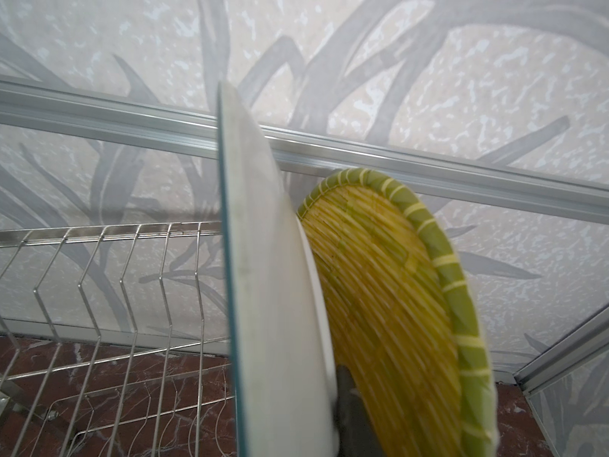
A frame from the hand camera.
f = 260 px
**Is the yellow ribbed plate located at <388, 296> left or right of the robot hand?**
Right

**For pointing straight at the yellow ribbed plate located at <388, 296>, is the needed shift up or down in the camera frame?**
Up

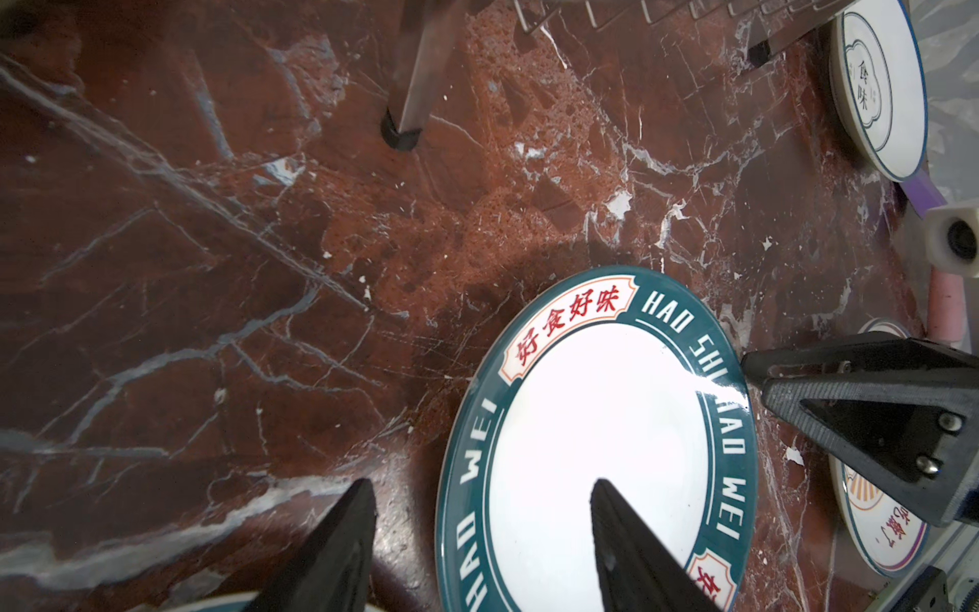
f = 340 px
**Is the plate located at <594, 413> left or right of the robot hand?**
Right

